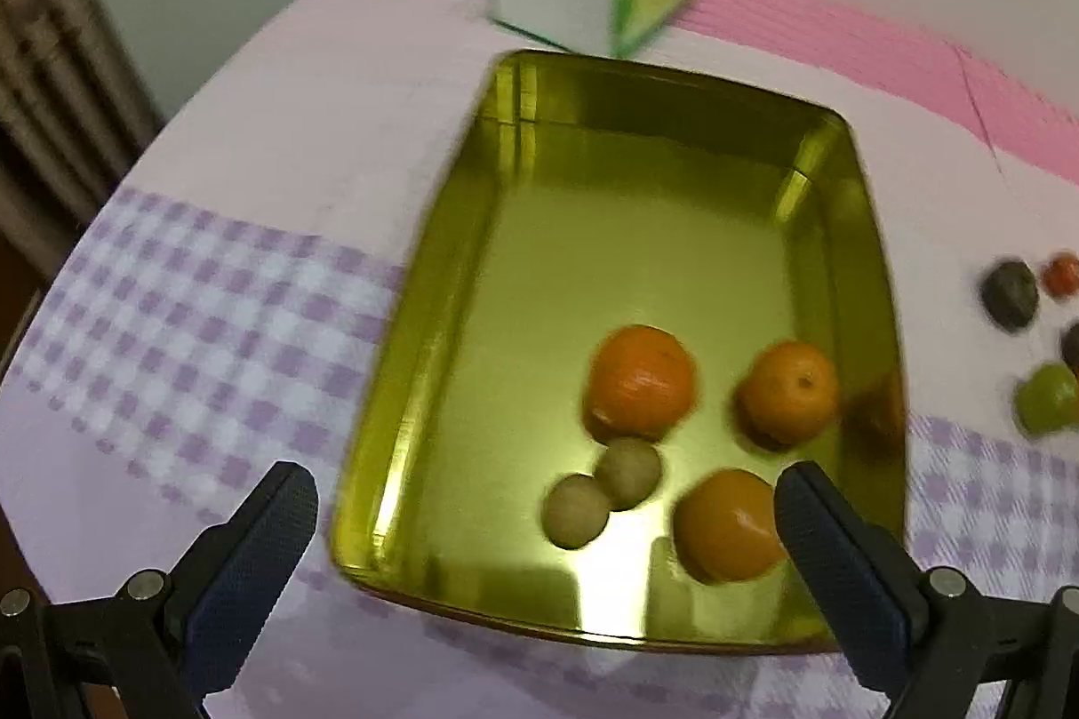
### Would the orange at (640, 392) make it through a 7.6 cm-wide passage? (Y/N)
Y

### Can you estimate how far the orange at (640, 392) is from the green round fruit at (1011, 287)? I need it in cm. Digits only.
23.0

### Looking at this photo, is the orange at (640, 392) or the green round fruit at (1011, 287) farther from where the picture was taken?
green round fruit

